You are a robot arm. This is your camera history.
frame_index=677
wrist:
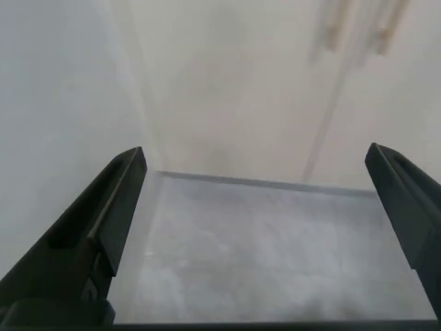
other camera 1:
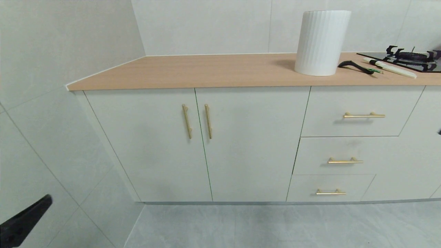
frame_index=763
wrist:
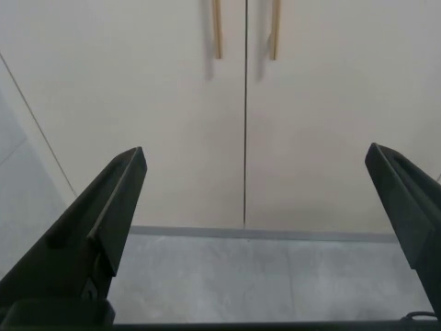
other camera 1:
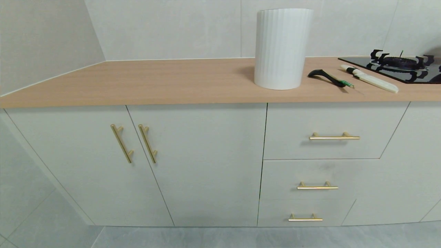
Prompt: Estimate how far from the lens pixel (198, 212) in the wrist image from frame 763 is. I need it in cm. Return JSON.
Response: {"result_cm": 69.3}

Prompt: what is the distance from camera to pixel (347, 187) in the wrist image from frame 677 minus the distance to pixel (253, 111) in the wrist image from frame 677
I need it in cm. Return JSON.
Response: {"result_cm": 16.7}

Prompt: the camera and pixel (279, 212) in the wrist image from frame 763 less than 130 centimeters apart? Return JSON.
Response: {"result": true}

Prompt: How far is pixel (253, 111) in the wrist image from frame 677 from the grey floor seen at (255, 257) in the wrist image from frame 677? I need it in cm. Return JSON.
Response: {"result_cm": 43.3}

